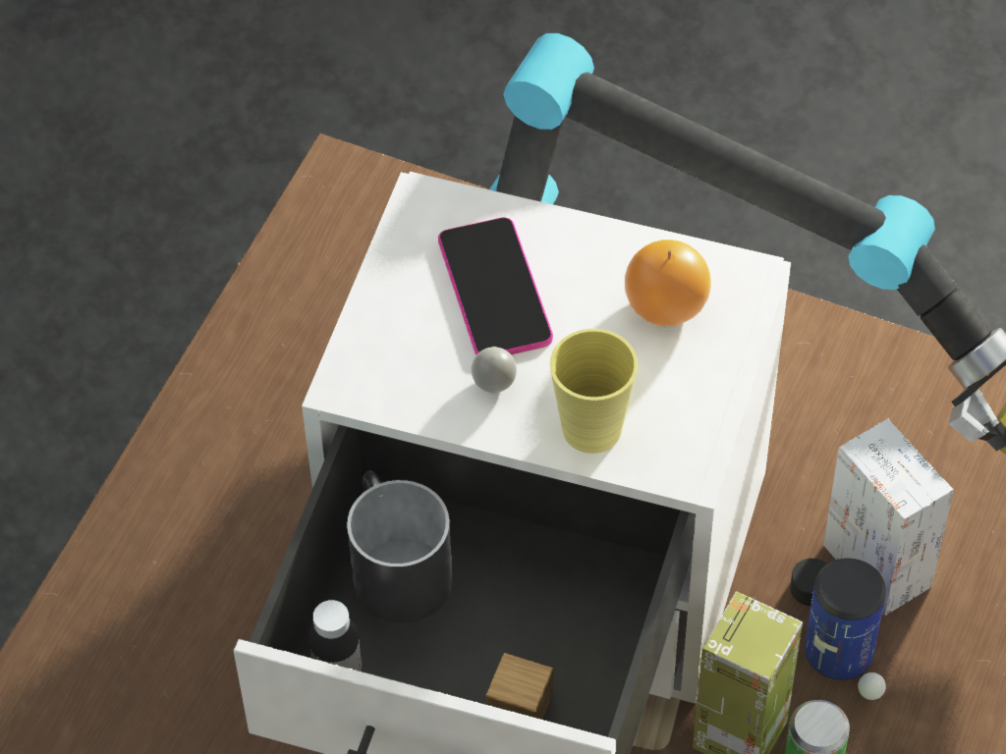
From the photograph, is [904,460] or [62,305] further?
[62,305]

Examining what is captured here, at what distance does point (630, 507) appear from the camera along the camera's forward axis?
95.03 inches

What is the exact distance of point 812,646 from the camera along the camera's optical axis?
2.572 metres

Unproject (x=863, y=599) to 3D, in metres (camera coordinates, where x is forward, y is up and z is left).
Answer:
(2.504, -0.205, -0.331)

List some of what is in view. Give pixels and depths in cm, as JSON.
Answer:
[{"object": "cup", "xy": [592, 387], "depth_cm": 234.2}, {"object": "mug", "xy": [400, 550], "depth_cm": 246.4}]

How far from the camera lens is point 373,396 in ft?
7.779

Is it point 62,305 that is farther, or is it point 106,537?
point 62,305

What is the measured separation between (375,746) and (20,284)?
6.236 ft

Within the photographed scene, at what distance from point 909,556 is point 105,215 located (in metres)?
1.896

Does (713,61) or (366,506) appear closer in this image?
(366,506)

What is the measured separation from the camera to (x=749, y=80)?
426.7cm

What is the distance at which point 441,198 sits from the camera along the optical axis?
98.33 inches

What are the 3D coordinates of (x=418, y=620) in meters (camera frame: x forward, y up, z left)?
(2.426, -0.218, 0.076)

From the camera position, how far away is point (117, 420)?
3.909 m

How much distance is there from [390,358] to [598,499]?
0.734 feet

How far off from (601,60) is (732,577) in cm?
178.9

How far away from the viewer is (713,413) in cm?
235.6

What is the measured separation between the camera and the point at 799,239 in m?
4.084
